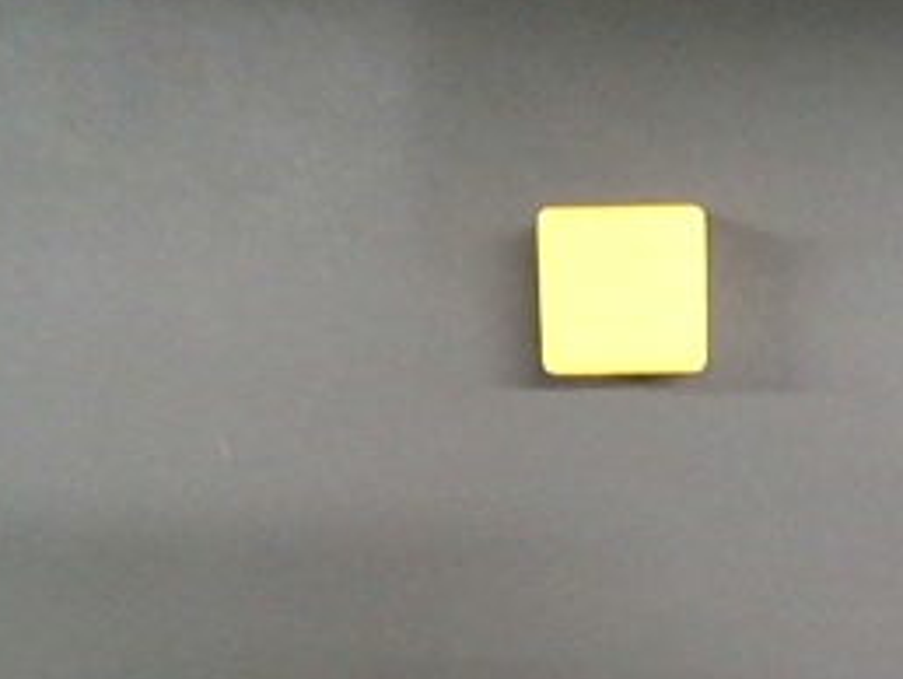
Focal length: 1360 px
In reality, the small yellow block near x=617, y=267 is 0.049 m wide.
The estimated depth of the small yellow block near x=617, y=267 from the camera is 0.406 m.
